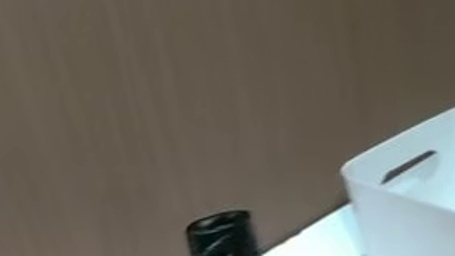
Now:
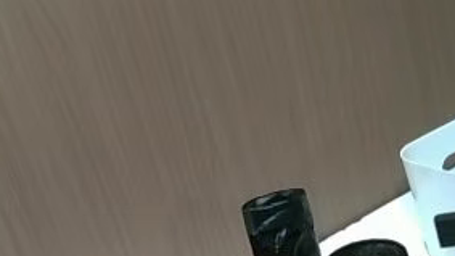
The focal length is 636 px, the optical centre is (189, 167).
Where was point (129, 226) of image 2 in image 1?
[65, 241]
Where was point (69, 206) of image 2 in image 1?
[1, 222]
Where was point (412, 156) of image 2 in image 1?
[354, 173]
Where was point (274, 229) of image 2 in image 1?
[219, 254]
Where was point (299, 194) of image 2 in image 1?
[244, 217]
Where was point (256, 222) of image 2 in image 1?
[201, 247]
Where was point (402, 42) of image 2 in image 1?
[344, 56]
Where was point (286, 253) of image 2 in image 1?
out of view
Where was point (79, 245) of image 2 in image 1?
out of view
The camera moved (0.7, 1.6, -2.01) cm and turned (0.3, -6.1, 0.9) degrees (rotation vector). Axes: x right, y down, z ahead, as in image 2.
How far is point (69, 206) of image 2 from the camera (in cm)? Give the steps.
Match in image 1: (1, 222)
Lens distortion: small
Corrected for the turn = (1, 222) rotated by (-0.3, 6.1, -0.9) degrees = (73, 226)
Disparity in y = 226 − 206 = 20 px
Pixels from centre = 226 − 167 = 59 px
Depth = (focal length × move down − pixels from centre × move ahead) / disparity = (636 × 1.6 − 59 × (-2.01)) / 20 = (1017.6 − (-118.59)) / 20 = 1136.19 / 20 = 56.8 cm
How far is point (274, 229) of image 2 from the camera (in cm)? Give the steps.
Match in image 1: (219, 254)
Lens distortion: small
Corrected for the turn = (219, 254) rotated by (-0.3, 6.1, -0.9) degrees = (289, 257)
Disparity in y = 257 − 229 = 28 px
Pixels from centre = 257 − 167 = 90 px
Depth = (focal length × move down − pixels from centre × move ahead) / disparity = (636 × 1.6 − 90 × (-2.01)) / 28 = (1017.6 − (-180.9)) / 28 = 1198.5 / 28 = 42.8 cm
